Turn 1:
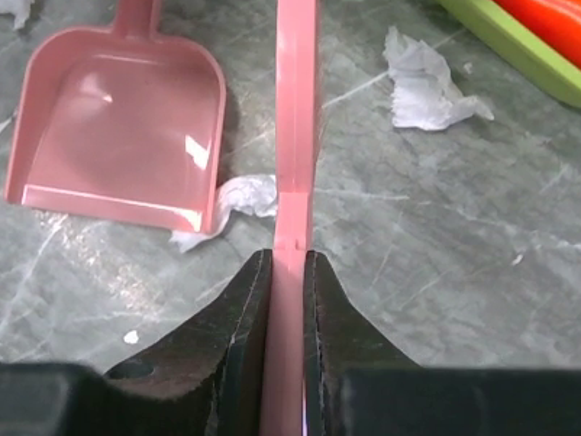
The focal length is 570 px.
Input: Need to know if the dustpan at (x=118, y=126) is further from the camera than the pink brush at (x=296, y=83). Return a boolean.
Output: true
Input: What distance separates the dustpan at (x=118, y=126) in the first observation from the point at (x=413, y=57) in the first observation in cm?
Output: My estimate is 21.0 cm.
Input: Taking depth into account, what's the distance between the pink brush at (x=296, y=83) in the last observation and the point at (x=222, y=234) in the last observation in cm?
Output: Approximately 26.0 cm.
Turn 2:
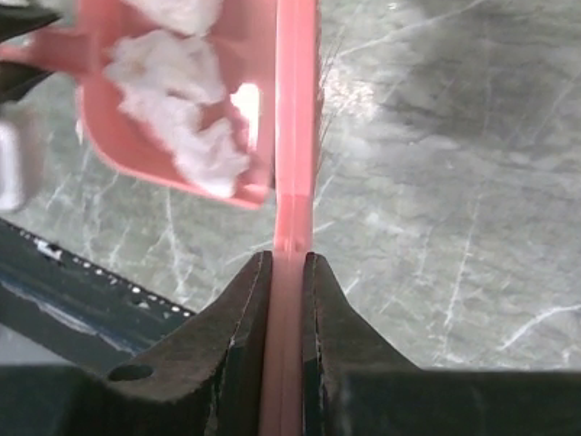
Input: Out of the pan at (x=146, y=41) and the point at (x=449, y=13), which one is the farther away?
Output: The pan at (x=146, y=41) is farther.
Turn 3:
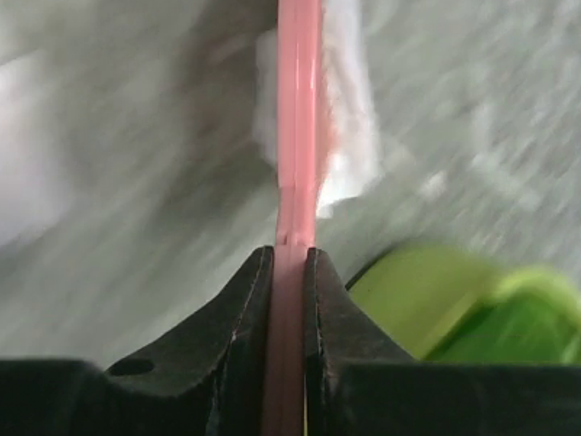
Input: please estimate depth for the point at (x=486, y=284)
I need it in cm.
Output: Roughly 27.2 cm.
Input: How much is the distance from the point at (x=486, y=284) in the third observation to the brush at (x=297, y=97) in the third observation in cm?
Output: Around 17.2 cm, point to point.
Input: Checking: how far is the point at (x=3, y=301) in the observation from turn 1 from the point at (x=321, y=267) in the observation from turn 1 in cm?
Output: That's roughly 33.9 cm.
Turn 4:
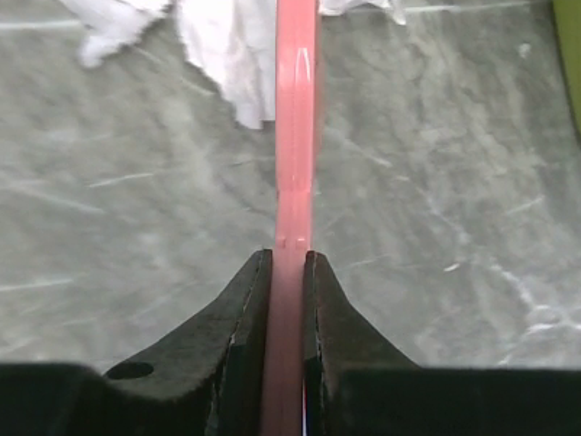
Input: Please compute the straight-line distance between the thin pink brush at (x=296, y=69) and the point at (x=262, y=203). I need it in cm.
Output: About 17.3 cm.
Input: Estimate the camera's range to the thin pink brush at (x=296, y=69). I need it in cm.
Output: It's 13.9 cm away.
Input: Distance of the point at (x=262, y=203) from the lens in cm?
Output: I'd say 30.9 cm.
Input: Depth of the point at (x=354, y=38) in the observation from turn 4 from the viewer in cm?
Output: Depth: 29.1 cm.
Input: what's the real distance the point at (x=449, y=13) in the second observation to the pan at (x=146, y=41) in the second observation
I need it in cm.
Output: Around 18.1 cm, point to point.
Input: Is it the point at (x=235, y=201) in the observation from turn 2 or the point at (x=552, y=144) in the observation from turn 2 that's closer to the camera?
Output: I'd say the point at (x=552, y=144) in the observation from turn 2.
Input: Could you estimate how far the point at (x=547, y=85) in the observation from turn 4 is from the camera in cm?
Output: Roughly 32.9 cm.
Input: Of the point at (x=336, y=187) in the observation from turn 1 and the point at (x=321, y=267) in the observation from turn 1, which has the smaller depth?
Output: I'd say the point at (x=321, y=267) in the observation from turn 1.
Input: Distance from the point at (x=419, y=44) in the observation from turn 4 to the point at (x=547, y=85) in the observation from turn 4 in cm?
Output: About 8.9 cm, straight-line.
